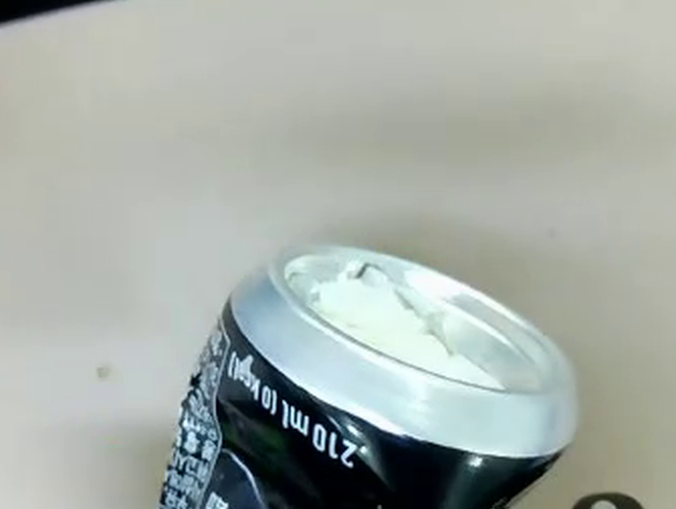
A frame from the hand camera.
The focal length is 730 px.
1. Which of the dark can @ column 335, row 503 and the spot at pixel column 95, row 186 is at the front, depth-wise? Reply in plain English.
Pretty sure it's the dark can @ column 335, row 503.
2. Which of the spot at pixel column 319, row 277 and the spot at pixel column 610, row 69 is at the front, depth-wise? Reply in plain English.
Pretty sure it's the spot at pixel column 319, row 277.
3. What's the 3D distance the spot at pixel column 319, row 277 to the dark can @ column 335, row 503? Reply in plain English.
3.5 cm
4. Find the distance between the spot at pixel column 672, row 483 and the camera. Reply in plain English.
17.1 cm or so.
5. Say the depth of the spot at pixel column 410, row 63. Reply in plain English.
Somewhere near 17.5 cm.
6. how far is the spot at pixel column 672, row 483 from the spot at pixel column 95, row 186 in real life
Reply in plain English.
16.5 cm or so.
7. At what distance from the camera does the spot at pixel column 174, row 221 appear? Reply in plain English.
Looks like 17.7 cm.
